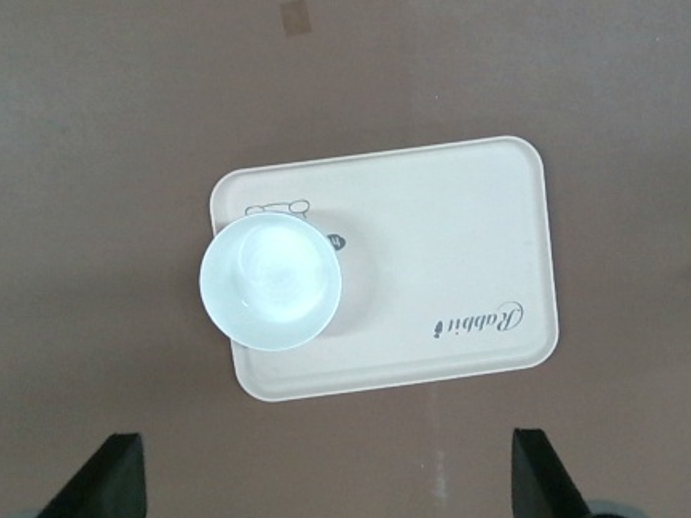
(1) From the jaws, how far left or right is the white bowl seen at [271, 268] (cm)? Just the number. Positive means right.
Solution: -7.9
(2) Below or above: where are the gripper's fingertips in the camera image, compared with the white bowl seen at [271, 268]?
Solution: below
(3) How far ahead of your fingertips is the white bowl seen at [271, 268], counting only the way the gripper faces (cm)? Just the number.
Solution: 39.5
